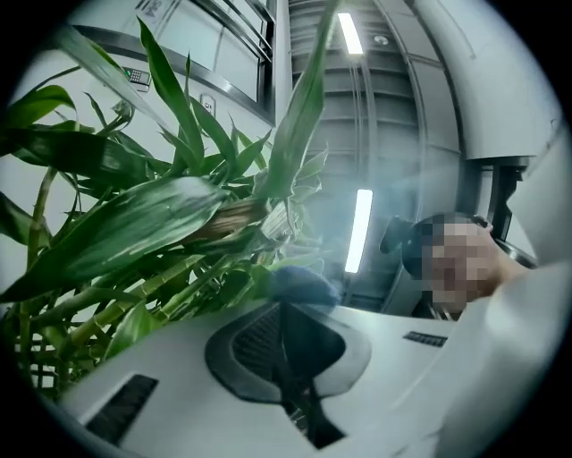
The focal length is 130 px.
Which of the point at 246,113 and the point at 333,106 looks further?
the point at 333,106

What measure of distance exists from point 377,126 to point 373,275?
2.417 meters

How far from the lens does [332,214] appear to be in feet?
6.845

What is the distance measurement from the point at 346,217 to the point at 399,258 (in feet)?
3.802

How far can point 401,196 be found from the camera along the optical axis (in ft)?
5.252

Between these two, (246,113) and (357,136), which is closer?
(246,113)

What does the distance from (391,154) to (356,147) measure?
52.3 centimetres

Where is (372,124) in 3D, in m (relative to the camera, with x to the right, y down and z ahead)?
(1.205, -1.435, 1.422)

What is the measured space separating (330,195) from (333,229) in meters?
0.557

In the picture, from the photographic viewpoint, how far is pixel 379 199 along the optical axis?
175.2 cm

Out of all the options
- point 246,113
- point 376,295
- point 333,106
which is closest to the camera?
point 246,113

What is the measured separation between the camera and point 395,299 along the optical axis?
171.6 cm

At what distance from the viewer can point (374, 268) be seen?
2047 millimetres

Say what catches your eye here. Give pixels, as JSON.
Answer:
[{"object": "plant", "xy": [134, 224]}, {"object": "cloth", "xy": [302, 281]}]

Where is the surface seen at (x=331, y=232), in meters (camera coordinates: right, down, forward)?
(0.751, 0.080, 2.175)

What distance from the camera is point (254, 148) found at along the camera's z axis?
0.257m

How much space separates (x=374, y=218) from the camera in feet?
6.074

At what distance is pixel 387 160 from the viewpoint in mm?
1546
